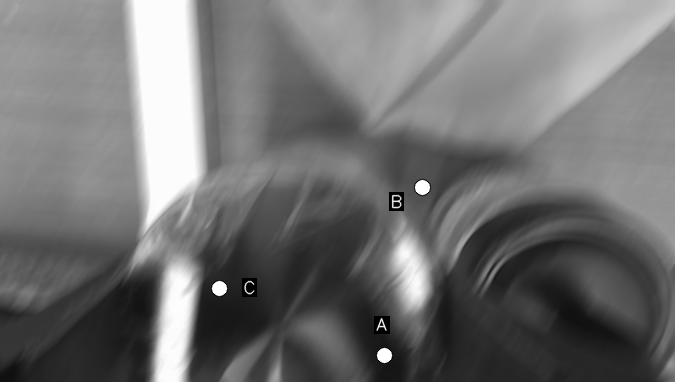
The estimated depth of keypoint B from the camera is 28 cm.
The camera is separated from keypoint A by 12 cm.
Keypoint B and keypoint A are 17 cm apart.
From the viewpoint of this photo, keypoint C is 12 cm away.
